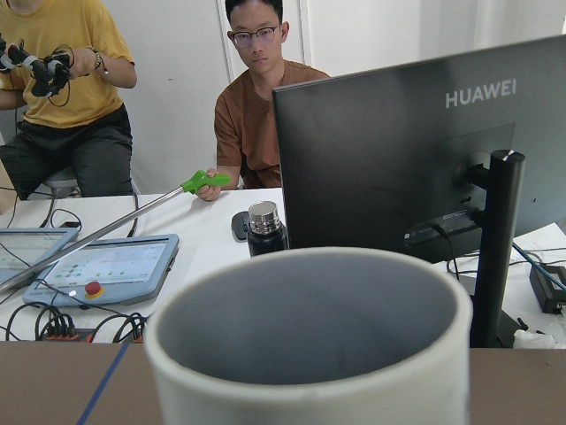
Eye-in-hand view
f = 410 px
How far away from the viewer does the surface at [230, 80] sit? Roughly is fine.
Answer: About 2.32 m
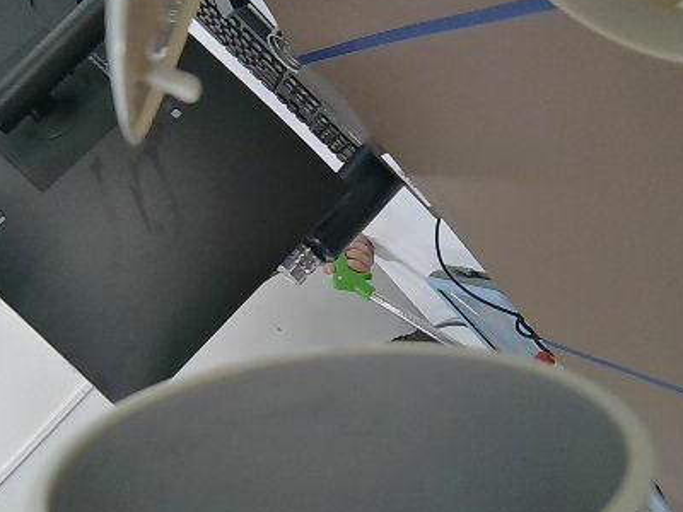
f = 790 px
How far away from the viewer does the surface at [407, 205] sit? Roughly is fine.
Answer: About 1.17 m
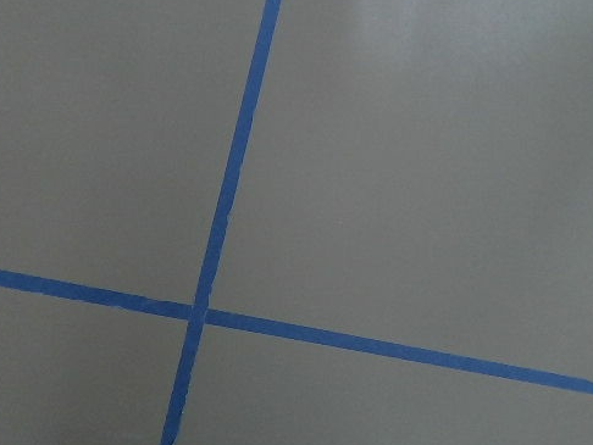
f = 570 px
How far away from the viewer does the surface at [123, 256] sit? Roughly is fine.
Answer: About 0.37 m
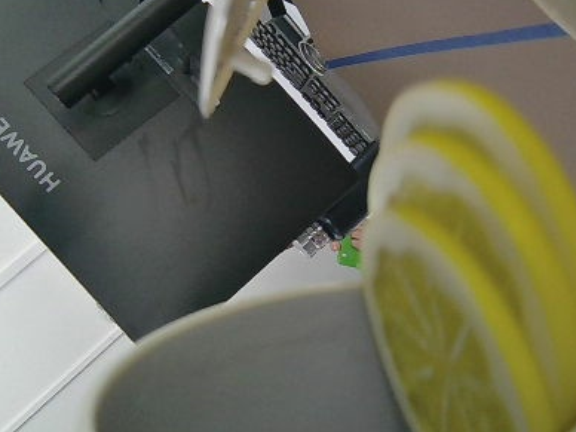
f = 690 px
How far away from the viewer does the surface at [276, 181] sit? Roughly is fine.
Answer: About 0.78 m
